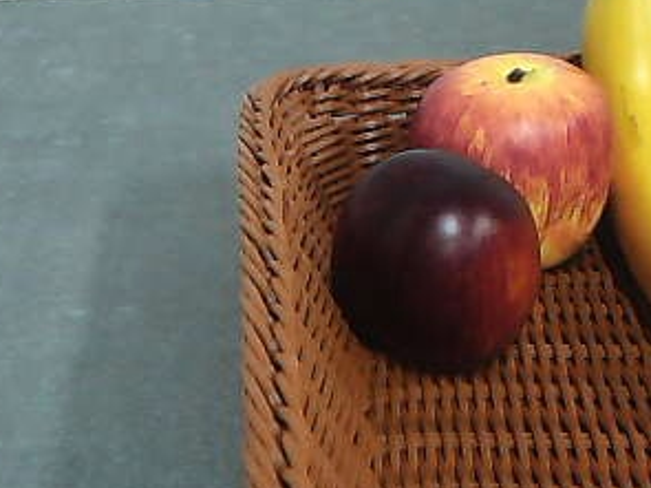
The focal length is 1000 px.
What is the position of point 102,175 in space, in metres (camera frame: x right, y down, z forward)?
(-0.103, -0.032, 0.458)

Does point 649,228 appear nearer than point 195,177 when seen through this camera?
Yes

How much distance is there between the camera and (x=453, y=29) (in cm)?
63.8

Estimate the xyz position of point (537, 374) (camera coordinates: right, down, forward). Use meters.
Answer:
(0.066, 0.041, 0.326)

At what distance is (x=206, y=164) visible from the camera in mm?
471

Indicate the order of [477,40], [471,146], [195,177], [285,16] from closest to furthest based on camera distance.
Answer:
[471,146]
[195,177]
[477,40]
[285,16]

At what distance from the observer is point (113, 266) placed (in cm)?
39.0

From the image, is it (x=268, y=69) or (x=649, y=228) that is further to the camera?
(x=268, y=69)

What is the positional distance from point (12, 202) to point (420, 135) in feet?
0.617

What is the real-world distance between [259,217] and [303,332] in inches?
2.11

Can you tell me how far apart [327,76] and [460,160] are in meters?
0.105

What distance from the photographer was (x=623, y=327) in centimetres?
34.8

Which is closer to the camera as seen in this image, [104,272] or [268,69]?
[104,272]

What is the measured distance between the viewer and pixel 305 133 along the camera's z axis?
39.3 cm

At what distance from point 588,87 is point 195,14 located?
374 millimetres

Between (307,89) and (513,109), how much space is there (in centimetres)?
9.1

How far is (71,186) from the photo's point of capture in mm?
449

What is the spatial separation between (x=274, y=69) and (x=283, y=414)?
0.385 meters

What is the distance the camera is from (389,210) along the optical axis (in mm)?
303

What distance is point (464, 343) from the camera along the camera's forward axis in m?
0.310

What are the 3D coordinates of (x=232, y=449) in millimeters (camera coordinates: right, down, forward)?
(-28, 62, 301)

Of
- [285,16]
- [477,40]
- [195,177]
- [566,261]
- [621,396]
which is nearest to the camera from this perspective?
[621,396]

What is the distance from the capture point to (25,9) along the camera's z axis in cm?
68.8
